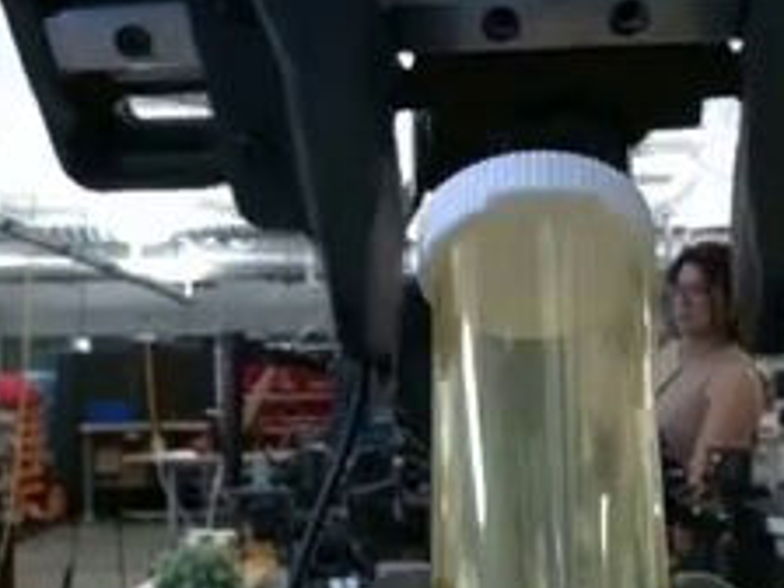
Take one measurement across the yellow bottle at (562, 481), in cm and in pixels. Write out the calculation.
Physical span ≈ 2.1 cm
Edges: (434, 485), (658, 479)
Apparent span = √((658 − 434)² + (485 − 479)²) = 224 px
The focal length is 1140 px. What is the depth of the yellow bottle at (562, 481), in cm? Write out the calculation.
Depth = focal length × physical span / apparent span = 1140 × 2.1 / 224 = 10.7 cm
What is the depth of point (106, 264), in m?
5.269
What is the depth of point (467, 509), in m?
0.103
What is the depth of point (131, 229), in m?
5.308
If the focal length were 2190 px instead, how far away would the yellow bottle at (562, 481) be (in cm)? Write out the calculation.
Depth = focal length × physical span / apparent span = 2190 × 2.1 / 224 = 20.5 cm
